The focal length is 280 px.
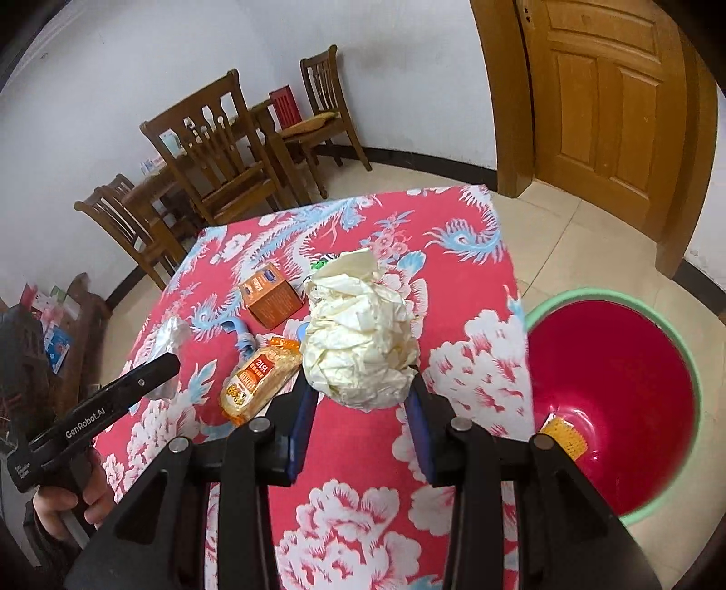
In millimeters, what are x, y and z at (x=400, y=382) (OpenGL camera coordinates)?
(15, -30, -99)

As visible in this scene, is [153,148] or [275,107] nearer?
[153,148]

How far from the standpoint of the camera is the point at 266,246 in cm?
41.6

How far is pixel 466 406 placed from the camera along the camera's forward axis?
18.6cm

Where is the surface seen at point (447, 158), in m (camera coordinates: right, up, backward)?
(0.479, 0.784, -1.347)

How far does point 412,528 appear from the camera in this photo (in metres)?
0.14

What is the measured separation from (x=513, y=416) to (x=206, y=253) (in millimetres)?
542

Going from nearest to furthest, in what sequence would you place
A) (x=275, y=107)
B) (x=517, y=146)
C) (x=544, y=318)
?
(x=544, y=318)
(x=517, y=146)
(x=275, y=107)

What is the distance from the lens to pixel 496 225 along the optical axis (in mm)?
294

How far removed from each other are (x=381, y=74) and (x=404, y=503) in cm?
174.4

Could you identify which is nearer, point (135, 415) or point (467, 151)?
point (135, 415)

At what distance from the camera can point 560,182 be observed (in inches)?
42.20

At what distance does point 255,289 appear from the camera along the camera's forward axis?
10.88 inches

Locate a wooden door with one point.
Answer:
(603,100)

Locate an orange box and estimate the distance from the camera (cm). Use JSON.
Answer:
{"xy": [271, 299], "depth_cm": 27.5}

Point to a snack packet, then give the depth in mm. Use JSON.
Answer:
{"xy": [258, 381], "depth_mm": 228}

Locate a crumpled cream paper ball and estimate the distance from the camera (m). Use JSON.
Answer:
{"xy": [358, 336], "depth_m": 0.098}

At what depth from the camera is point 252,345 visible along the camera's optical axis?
0.893 feet

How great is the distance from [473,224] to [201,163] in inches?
41.08

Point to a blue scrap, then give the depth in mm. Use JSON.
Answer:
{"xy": [241, 336], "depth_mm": 276}

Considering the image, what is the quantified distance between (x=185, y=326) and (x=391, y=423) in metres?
0.18

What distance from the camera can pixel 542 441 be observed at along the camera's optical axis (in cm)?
6.2
